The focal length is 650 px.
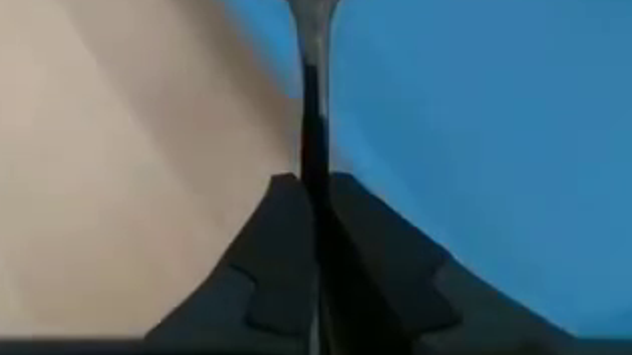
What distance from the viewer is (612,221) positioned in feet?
0.69

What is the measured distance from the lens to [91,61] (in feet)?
0.56

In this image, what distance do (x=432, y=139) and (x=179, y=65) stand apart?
3.04 inches

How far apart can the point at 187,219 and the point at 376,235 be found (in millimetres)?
97

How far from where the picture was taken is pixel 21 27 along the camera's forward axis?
166 millimetres

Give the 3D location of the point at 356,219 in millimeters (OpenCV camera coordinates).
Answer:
(5, 6, 91)

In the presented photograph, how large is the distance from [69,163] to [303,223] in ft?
0.33

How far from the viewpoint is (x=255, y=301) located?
0.223 ft

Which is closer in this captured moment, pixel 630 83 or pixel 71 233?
pixel 71 233

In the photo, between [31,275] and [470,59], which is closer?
[31,275]

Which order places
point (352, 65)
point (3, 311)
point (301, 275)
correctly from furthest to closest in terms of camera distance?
point (352, 65) > point (3, 311) > point (301, 275)

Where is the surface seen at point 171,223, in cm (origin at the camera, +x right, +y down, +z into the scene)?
(-3.9, 1.2, 17.3)

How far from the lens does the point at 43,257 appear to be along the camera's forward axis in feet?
0.54

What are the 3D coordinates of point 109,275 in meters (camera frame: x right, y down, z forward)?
(-0.054, 0.025, 0.168)

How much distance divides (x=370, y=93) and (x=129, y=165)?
72 millimetres

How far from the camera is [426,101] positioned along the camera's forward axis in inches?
7.77

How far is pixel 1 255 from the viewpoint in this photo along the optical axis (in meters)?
0.16

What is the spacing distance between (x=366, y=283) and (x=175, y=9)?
12.6 cm

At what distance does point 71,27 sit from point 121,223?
5.5 cm

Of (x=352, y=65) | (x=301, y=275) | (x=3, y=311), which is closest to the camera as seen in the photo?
(x=301, y=275)

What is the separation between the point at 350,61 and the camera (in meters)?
0.19

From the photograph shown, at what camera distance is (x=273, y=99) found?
18.4 cm

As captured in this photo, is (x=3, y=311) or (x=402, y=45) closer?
(x=3, y=311)
